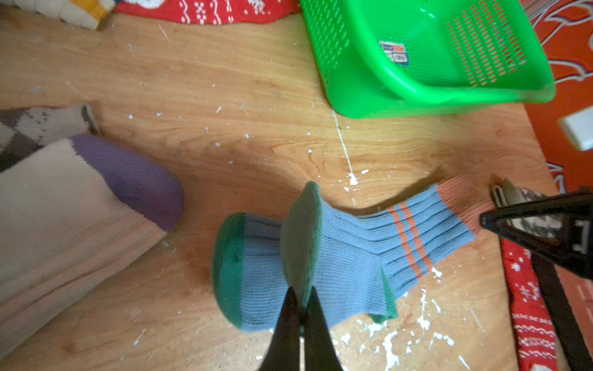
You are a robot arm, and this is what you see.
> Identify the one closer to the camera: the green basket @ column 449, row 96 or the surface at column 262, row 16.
the green basket @ column 449, row 96
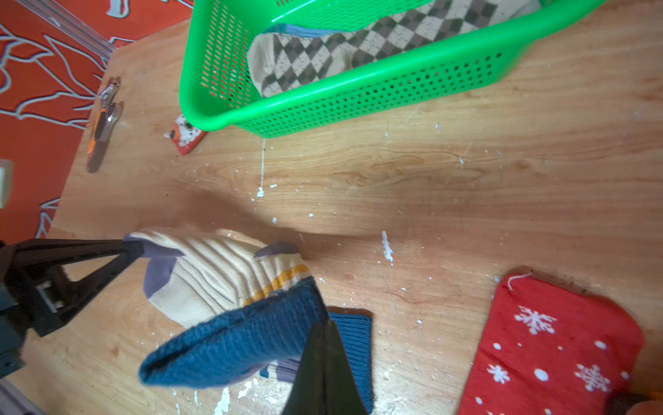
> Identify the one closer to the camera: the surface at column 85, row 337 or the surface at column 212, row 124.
the surface at column 212, row 124
